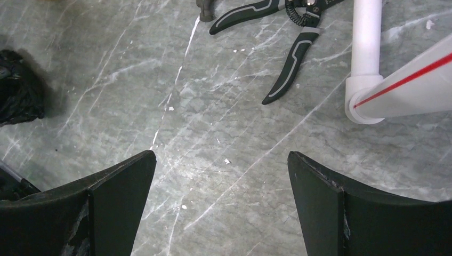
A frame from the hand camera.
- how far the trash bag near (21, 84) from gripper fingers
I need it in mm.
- The trash bag near (21, 84) is 449 mm away.
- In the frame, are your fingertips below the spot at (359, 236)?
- No.
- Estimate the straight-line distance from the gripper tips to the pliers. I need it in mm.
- 213 mm from the fingertips.
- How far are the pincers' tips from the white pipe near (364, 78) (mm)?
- I'd put it at 170 mm.
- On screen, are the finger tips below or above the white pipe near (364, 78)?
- The finger tips appear below the white pipe near (364, 78) in the image.
